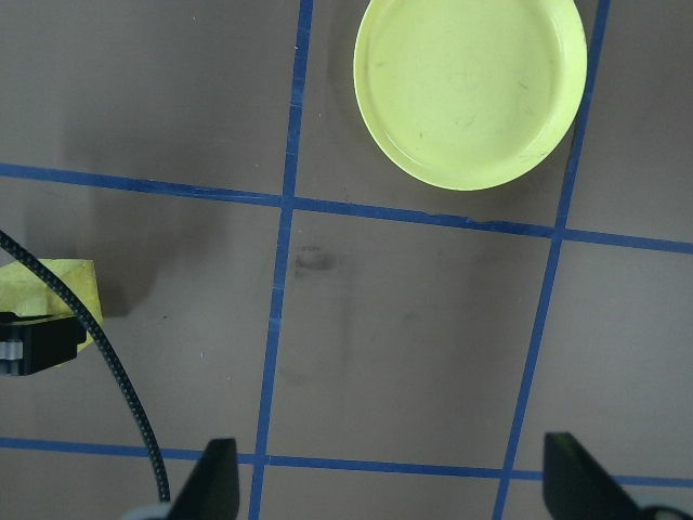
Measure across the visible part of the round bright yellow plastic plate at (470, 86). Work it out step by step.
Physical size ≈ 17.9 cm
Edge pixels: (356, 95), (580, 95)
Size in pixels = 580 − 356 = 224 px
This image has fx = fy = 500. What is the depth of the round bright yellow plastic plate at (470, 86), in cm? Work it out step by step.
Depth = focal length × physical size ÷ size in pixels = 500 × 17.9 ÷ 224 = 40.0 cm
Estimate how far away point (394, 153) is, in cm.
39.9
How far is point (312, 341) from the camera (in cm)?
44.2
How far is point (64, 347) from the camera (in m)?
0.319
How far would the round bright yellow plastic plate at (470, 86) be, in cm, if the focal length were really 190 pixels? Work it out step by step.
Depth = focal length × physical size ÷ size in pixels = 190 × 17.9 ÷ 224 = 15.2 cm
